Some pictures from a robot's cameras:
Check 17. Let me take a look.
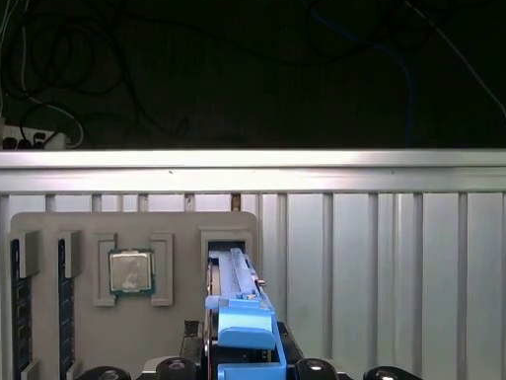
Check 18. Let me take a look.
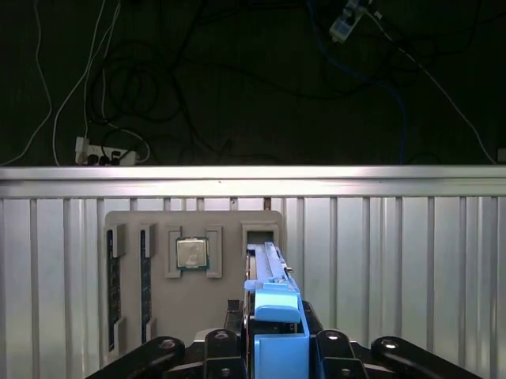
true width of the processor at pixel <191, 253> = 35 mm
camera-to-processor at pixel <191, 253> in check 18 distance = 354 mm
